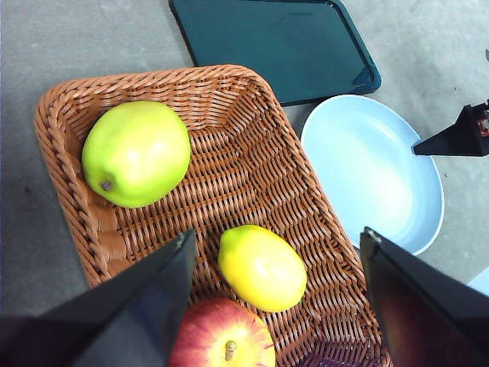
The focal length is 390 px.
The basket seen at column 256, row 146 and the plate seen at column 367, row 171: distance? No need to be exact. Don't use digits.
One hundred sixty-seven millimetres.
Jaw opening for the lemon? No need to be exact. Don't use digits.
Fifty-four millimetres.
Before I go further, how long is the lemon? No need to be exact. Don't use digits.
Seventy-eight millimetres.
